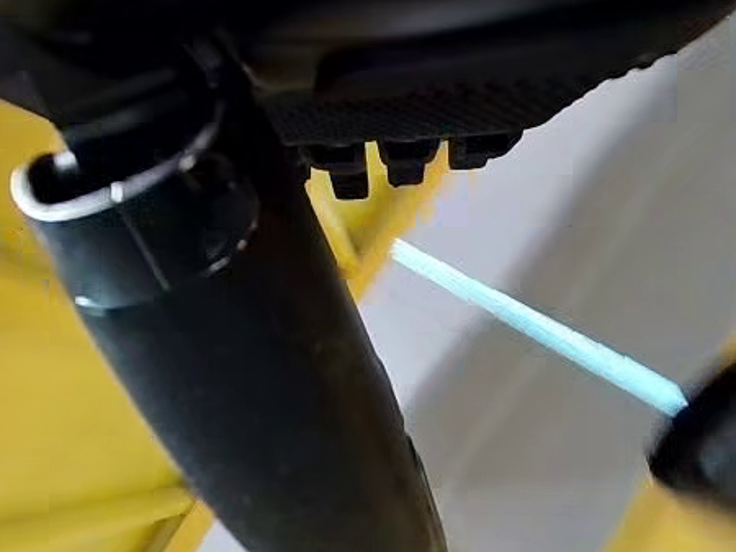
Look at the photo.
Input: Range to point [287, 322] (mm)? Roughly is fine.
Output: That's 58mm.
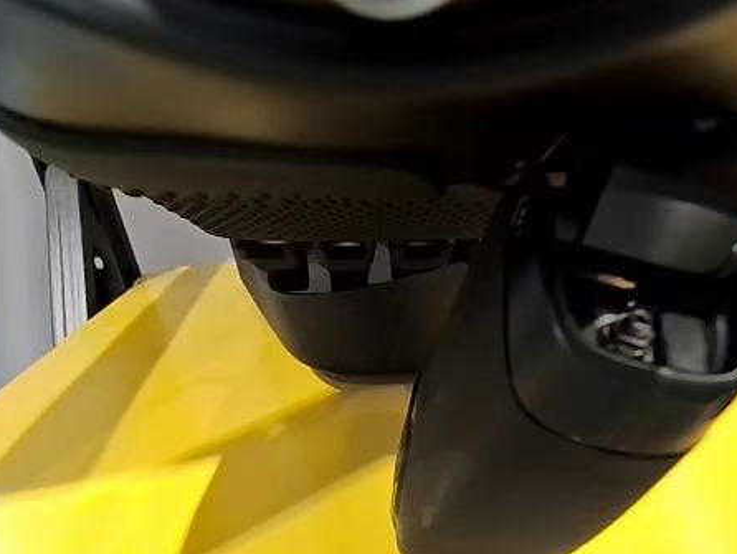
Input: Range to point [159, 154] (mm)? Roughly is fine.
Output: That's 64mm.
